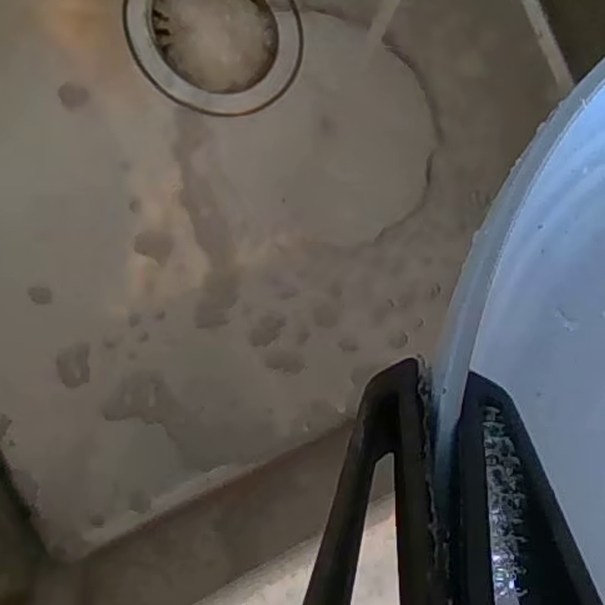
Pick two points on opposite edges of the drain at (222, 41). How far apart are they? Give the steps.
Real span ≈ 11.3 cm
Edges: (129, 41), (300, 41)
Span in the image = 300 − 129 = 171 px
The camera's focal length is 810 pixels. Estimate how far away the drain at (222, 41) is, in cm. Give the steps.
Depth = focal length × real span / span in the image = 810 × 11.3 / 171 = 53.5 cm
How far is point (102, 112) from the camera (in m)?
0.502
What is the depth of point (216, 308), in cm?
51.6
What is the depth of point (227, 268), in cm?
52.0
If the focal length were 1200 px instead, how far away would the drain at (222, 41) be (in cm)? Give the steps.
Depth = focal length × real span / span in the image = 1200 × 11.3 / 171 = 79.3 cm
